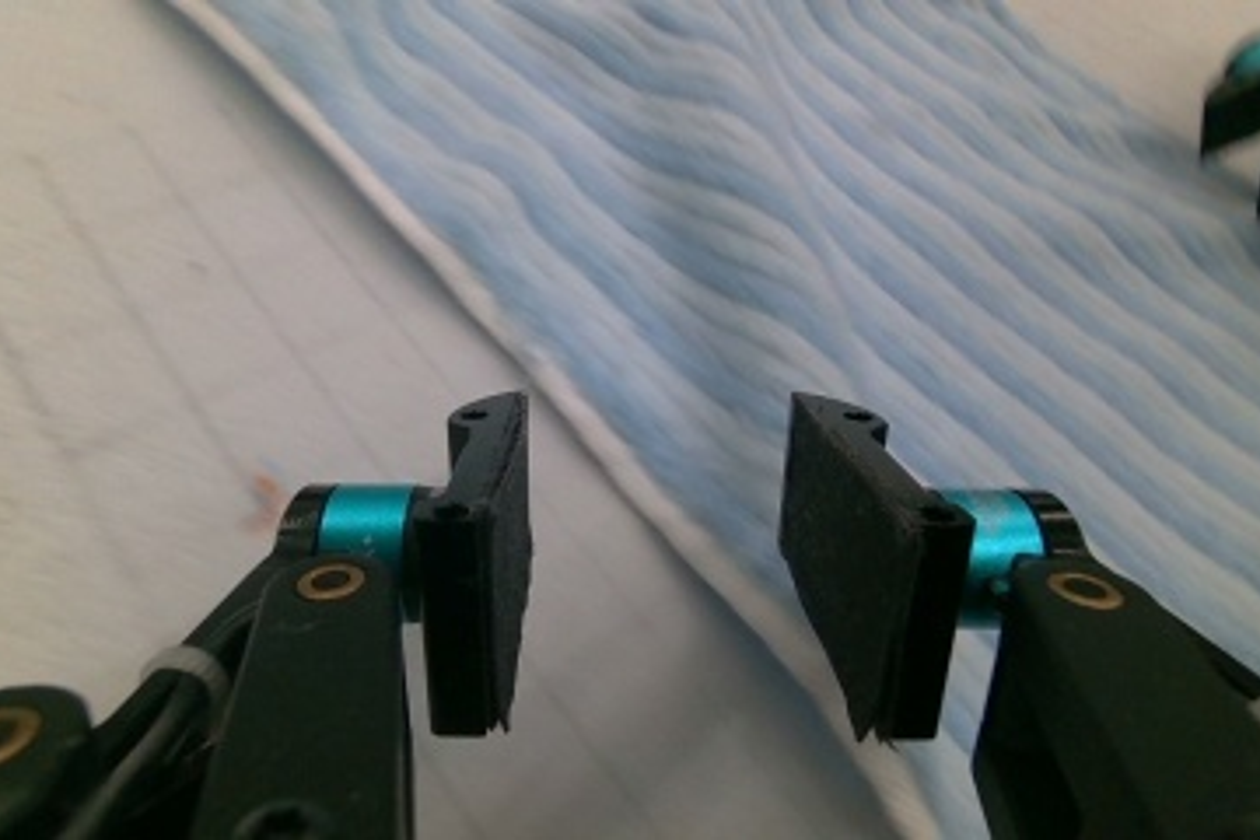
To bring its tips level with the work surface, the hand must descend 24 millimetres.
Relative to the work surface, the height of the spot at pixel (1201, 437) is 0 millimetres.
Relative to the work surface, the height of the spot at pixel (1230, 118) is 21 millimetres.
